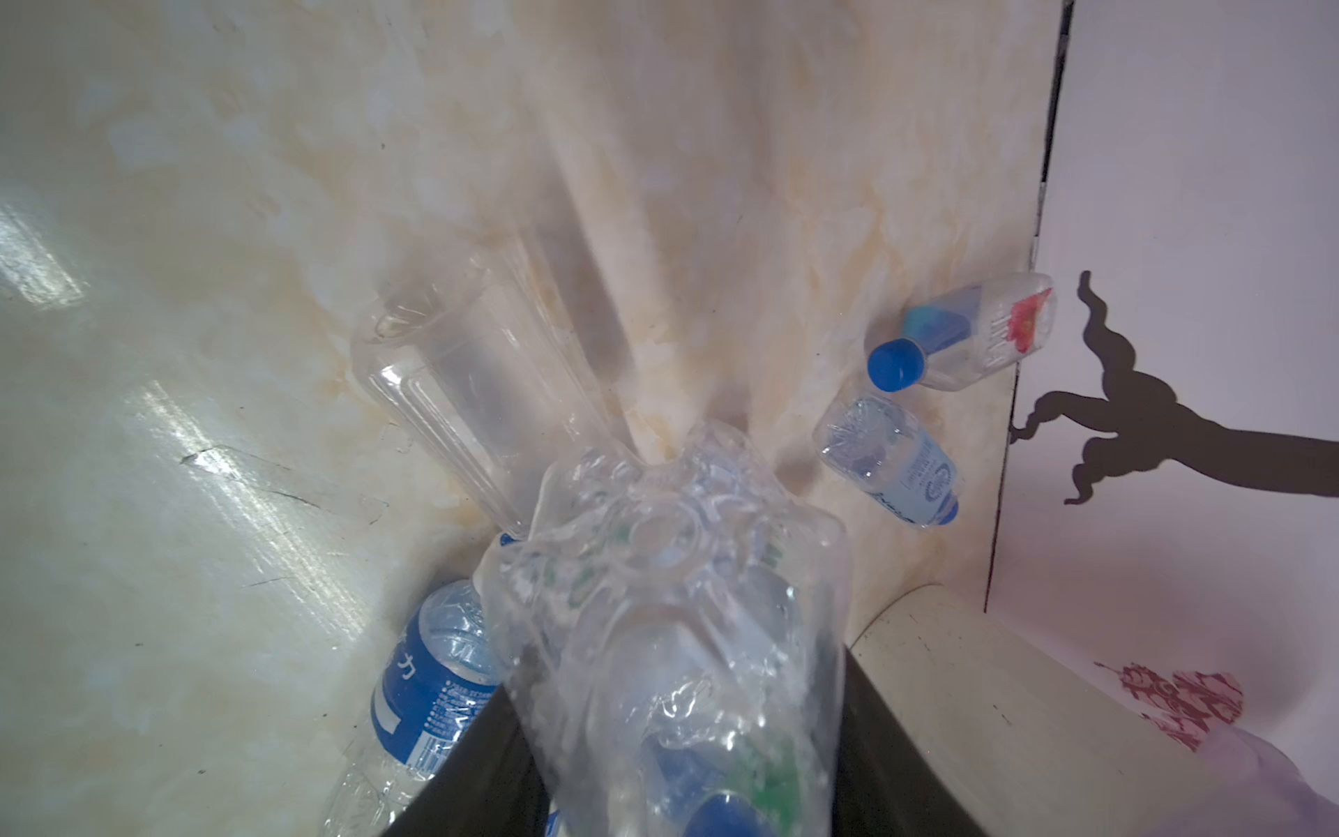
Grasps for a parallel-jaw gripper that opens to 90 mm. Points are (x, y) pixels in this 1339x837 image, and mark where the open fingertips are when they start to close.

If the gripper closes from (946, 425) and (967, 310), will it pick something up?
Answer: No

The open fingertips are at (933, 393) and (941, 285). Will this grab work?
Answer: Yes

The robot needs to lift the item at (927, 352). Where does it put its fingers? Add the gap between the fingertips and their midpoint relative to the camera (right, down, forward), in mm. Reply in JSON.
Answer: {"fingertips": [[925, 390], [975, 273]], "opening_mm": 82, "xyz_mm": [197, -43, 339]}

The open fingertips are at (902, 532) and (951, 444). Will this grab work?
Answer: No

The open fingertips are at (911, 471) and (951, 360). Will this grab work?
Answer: No

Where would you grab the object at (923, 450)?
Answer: [[863, 516], [914, 404]]

